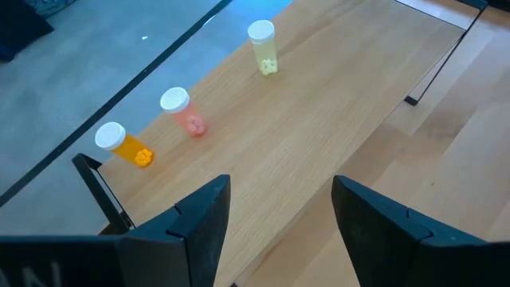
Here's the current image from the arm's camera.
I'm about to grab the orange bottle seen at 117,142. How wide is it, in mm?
24mm
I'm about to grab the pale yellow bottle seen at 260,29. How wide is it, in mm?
22mm
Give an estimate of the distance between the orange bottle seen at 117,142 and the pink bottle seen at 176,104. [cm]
6.4cm
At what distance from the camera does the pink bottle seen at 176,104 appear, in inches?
9.4in
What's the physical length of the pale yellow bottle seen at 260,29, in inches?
2.5in
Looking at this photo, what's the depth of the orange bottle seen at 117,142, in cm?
23.6cm
